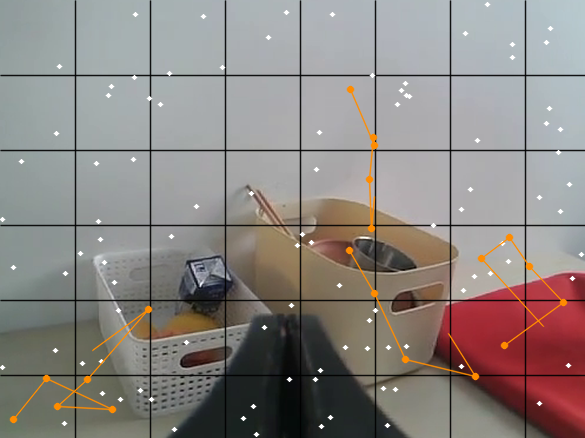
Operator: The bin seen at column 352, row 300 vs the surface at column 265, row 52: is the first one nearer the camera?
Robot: yes
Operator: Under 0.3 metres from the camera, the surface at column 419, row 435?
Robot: no
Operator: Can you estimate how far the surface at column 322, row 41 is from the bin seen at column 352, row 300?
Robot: The bin seen at column 352, row 300 and the surface at column 322, row 41 are 0.334 metres apart.
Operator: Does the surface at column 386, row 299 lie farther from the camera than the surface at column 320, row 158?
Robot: no
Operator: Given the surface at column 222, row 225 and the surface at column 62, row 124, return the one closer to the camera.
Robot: Depth-wise, of the surface at column 222, row 225 and the surface at column 62, row 124, the nearer is the surface at column 62, row 124.
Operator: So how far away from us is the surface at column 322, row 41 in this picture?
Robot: The scene depth at the surface at column 322, row 41 is 0.729 metres.
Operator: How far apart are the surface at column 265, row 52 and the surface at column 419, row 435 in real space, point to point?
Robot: As the crow flies, the surface at column 265, row 52 to the surface at column 419, row 435 is 0.459 metres.
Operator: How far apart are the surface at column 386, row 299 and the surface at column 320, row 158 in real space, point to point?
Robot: The straight-line distance between the surface at column 386, row 299 and the surface at column 320, row 158 is 0.259 metres.
